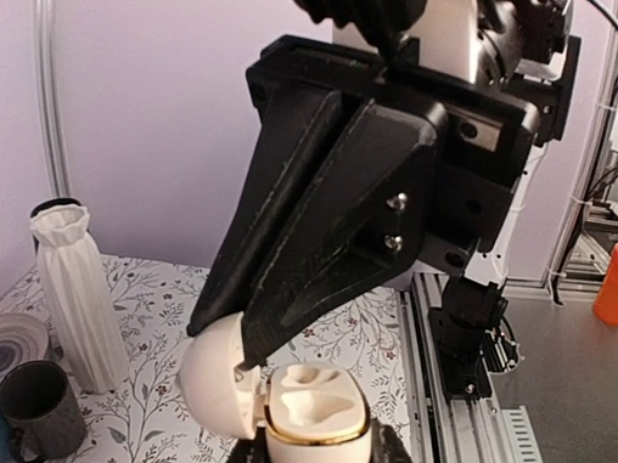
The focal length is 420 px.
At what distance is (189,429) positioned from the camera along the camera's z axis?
0.444 m

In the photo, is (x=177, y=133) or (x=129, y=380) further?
(x=177, y=133)

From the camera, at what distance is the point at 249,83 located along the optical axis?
138mm

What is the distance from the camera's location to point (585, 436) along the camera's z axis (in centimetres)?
42.8

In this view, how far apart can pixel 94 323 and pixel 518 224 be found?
71.5cm

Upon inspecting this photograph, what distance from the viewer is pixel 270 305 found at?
0.103m

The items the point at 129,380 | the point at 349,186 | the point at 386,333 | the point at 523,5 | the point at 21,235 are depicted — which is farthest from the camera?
the point at 21,235

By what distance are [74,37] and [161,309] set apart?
20.84 inches

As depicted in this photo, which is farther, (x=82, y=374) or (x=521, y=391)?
(x=521, y=391)

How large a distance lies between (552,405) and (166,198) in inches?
29.61

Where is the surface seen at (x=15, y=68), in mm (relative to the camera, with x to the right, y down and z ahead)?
(-532, -294, 581)

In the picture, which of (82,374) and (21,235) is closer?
(82,374)

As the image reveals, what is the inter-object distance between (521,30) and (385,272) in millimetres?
153

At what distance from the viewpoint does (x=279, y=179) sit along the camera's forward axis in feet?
0.371

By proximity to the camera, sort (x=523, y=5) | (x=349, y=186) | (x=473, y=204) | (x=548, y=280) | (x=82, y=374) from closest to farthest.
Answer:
(x=349, y=186)
(x=473, y=204)
(x=523, y=5)
(x=82, y=374)
(x=548, y=280)

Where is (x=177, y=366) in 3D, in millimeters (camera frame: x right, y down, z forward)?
(-184, 187, 536)

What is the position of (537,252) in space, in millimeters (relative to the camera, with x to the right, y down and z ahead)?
(451, 41, 736)

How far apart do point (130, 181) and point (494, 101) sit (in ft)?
2.524

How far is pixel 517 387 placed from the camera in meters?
0.518

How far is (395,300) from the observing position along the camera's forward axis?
2.360ft

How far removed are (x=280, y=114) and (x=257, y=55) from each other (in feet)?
1.885

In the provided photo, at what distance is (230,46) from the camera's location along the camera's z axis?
2.063 feet

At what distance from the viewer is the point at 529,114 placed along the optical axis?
10.6 cm
